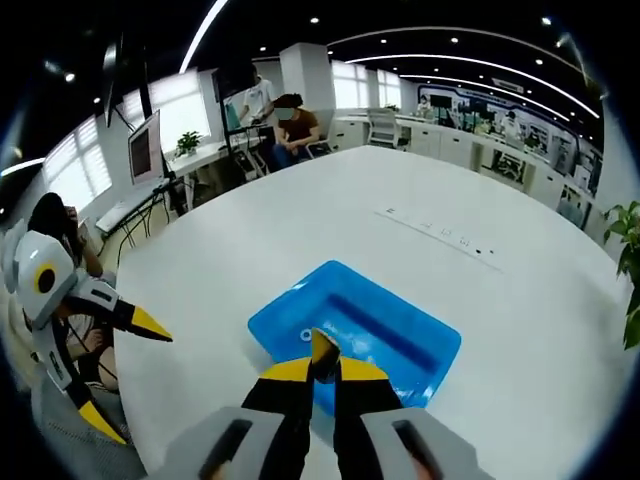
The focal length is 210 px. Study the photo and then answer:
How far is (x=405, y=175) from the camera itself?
580 mm

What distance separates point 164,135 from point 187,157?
1.725m

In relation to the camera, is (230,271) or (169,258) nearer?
(230,271)

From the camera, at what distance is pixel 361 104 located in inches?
159.19

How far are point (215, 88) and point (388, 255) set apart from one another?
6.675ft

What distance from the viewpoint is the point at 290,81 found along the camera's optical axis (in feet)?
10.225

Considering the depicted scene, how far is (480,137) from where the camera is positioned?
1.556 m

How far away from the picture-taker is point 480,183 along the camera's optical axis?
1.755 feet

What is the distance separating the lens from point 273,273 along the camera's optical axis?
312 millimetres

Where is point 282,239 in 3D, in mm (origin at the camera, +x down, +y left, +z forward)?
(-23, 73, 378)

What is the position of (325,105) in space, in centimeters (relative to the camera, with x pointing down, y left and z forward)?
(-311.8, -5.1, 371.8)

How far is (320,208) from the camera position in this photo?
45.3 centimetres

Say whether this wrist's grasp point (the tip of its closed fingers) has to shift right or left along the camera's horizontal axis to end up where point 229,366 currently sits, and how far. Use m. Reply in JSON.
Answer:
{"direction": "left", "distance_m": 0.111}

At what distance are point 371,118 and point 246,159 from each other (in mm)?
1498

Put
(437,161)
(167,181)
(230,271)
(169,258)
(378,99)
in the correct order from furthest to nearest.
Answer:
(378,99) > (437,161) > (167,181) > (169,258) > (230,271)

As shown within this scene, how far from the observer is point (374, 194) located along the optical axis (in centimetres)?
48.4

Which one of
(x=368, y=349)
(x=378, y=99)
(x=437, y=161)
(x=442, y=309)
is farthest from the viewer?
(x=378, y=99)

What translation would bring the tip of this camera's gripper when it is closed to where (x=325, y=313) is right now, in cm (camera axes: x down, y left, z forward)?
(1.1, 0.1, 11.8)

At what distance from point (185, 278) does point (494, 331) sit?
0.485 meters

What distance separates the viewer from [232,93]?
1284 mm

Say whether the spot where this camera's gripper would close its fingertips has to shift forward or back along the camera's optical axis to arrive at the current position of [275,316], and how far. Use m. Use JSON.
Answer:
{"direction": "forward", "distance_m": 0.078}

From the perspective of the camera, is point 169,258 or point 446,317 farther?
point 169,258

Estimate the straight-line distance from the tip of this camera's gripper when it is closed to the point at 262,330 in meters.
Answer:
0.091

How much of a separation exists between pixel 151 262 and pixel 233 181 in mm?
2121

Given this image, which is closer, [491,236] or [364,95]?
[491,236]

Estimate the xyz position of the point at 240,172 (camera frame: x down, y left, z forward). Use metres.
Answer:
(-0.893, 0.926, 2.127)

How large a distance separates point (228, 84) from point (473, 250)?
199.7cm
